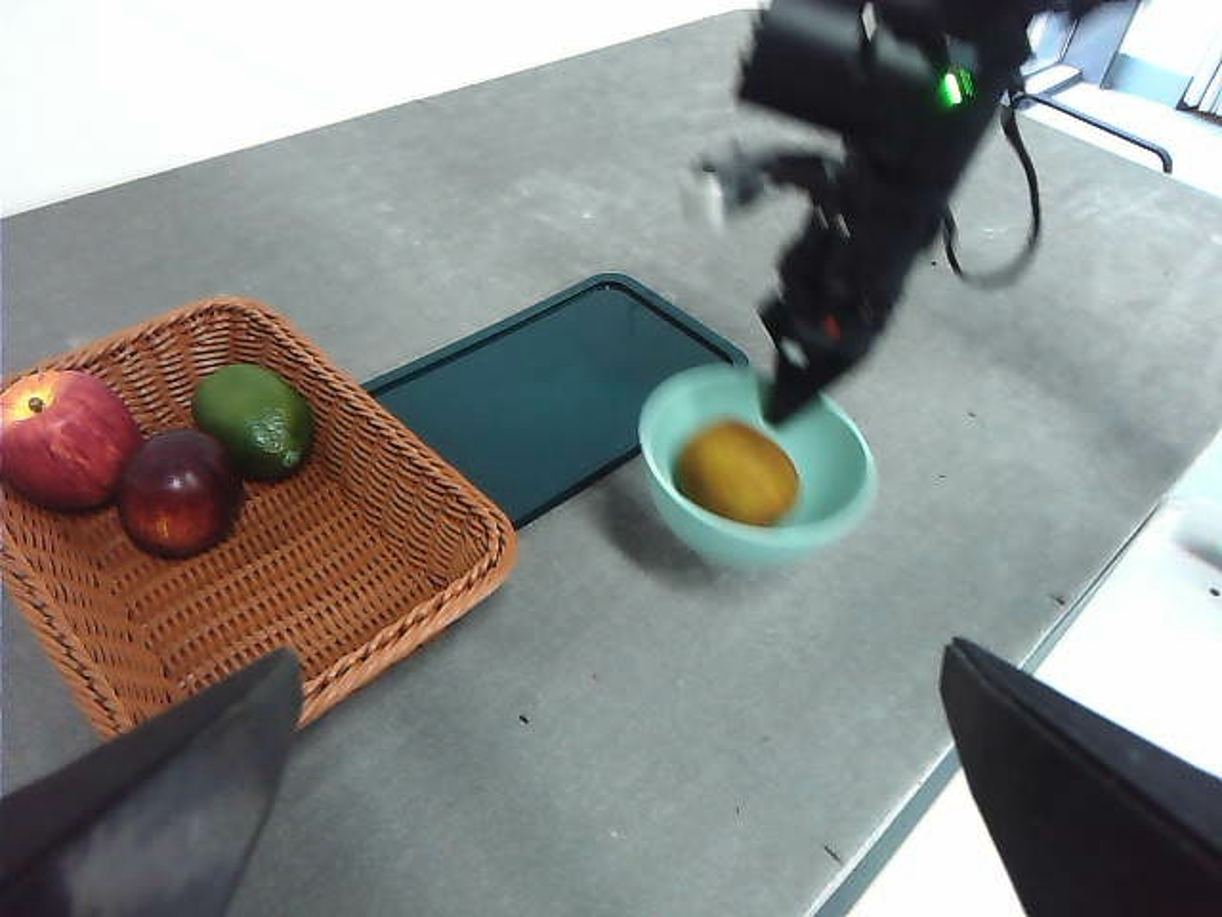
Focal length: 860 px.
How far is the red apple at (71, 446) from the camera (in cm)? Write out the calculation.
True size: about 7.5 cm
Opposite edges: (71, 371), (71, 511)
Apparent size = 511 - 371 = 140 px
Distance from the camera = focal length * true size / apparent size = 860 * 7.5 / 140 = 46.1 cm
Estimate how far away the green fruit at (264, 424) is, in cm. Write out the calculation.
True size: about 7.5 cm
Opposite edges: (215, 370), (299, 464)
Apparent size = sqrt((299 - 215)^2 + (464 - 370)^2) = 126 px
Distance from the camera = focal length * true size / apparent size = 860 * 7.5 / 126 = 51.2 cm
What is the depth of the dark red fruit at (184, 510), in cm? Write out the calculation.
True size: about 6.4 cm
Opposite edges: (149, 439), (205, 550)
Apparent size = sqrt((205 - 149)^2 + (550 - 439)^2) = 124 px
Distance from the camera = focal length * true size / apparent size = 860 * 6.4 / 124 = 44.4 cm
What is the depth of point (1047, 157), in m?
0.932
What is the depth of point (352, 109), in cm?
87.8
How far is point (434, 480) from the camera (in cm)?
45.8
